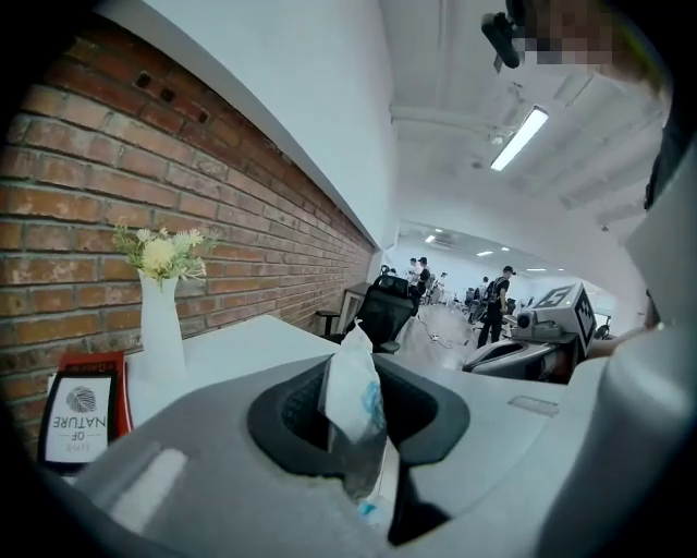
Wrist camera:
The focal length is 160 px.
* **closer one (the surface at (412, 247), the surface at (380, 302)):** the surface at (380, 302)
* **relative depth the surface at (476, 346) wrt the surface at (437, 153):** 0.69 m
* **camera-to-surface at (289, 171) distance:** 0.62 m
* **more distant of the surface at (335, 164) / the surface at (355, 148):** the surface at (355, 148)
